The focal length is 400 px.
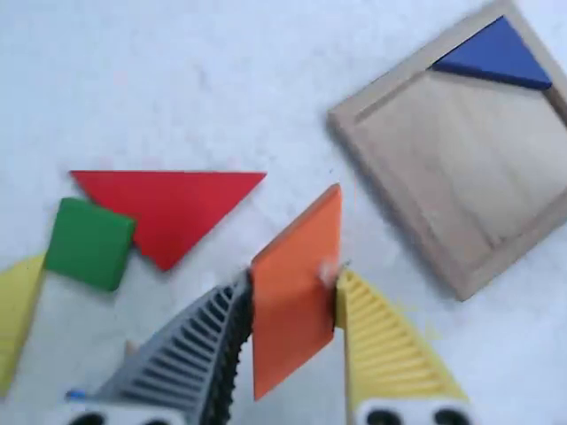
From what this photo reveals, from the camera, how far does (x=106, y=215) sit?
0.632ft

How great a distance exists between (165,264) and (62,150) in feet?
0.25

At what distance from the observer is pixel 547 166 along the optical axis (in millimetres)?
211

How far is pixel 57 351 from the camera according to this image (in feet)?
0.65

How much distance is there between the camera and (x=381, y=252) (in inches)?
8.26

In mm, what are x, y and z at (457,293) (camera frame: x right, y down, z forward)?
(94, 44, 208)

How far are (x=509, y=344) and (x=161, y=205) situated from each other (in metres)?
0.20

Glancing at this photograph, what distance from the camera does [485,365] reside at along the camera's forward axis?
0.22 metres

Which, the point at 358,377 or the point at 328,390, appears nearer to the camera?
the point at 358,377

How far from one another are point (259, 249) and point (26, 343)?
0.12 meters

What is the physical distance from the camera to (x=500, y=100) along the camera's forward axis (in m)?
0.21

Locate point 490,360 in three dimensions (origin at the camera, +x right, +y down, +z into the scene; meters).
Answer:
(0.116, 0.082, 0.217)

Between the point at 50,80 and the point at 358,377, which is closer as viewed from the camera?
the point at 358,377

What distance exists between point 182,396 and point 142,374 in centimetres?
1.1

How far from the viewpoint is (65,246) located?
19.3 cm

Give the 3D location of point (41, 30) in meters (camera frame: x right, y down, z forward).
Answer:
(-0.116, -0.088, 0.200)

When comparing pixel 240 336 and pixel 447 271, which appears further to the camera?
pixel 447 271

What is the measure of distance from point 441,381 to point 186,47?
0.614 ft

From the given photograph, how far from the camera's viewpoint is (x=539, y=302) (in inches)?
8.66

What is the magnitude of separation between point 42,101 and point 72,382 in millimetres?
139

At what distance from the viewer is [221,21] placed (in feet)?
0.68
